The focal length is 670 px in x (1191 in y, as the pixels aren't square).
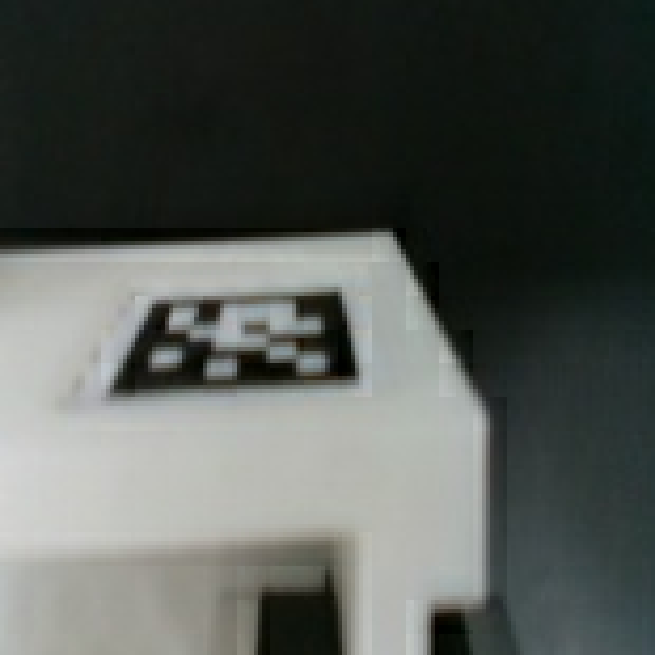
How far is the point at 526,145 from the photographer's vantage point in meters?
0.091

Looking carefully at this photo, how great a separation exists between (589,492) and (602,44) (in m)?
0.036

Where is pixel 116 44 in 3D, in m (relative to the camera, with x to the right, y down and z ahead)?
(-0.028, -0.021, 0.086)

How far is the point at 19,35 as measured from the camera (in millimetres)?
85

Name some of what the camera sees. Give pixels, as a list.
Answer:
- small drawer box (128, 458)

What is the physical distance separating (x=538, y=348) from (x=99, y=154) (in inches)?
2.47

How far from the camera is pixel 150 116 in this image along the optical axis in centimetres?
8.8

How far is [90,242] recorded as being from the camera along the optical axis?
9.0 cm

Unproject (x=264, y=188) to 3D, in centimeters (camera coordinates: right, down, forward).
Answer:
(-0.9, -1.1, 9.0)

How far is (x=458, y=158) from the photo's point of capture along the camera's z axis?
0.299ft

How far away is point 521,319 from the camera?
95 mm

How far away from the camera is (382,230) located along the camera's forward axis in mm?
92

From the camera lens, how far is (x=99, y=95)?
0.286ft
